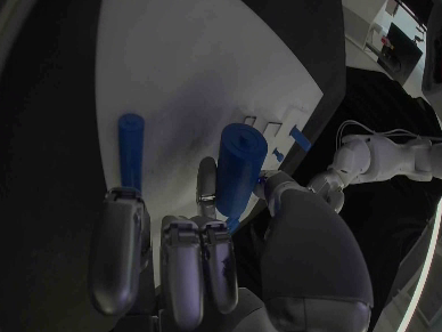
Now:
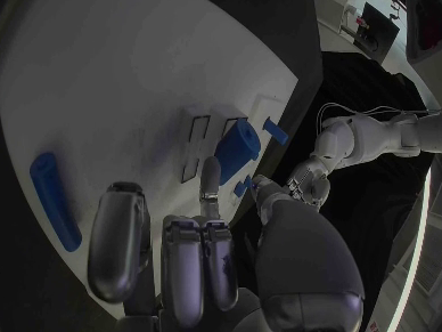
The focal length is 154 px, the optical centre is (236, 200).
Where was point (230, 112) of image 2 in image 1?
[269, 116]
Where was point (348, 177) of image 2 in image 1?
[362, 194]
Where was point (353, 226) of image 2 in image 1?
[362, 243]
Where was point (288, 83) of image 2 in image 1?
[315, 97]
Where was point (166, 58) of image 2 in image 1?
[232, 64]
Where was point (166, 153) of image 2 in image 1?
[216, 140]
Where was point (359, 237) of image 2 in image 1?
[367, 255]
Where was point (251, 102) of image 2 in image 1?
[283, 110]
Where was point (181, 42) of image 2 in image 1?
[244, 54]
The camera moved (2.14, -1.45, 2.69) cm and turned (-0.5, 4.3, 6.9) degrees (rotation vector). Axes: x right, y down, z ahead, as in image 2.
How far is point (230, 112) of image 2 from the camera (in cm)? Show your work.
In image 1: (269, 116)
Lens distortion: too large to triangulate
Depth ≈ 14.5 cm
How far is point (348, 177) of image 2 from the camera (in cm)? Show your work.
In image 1: (362, 194)
Lens distortion: too large to triangulate
Depth ≈ 82.4 cm
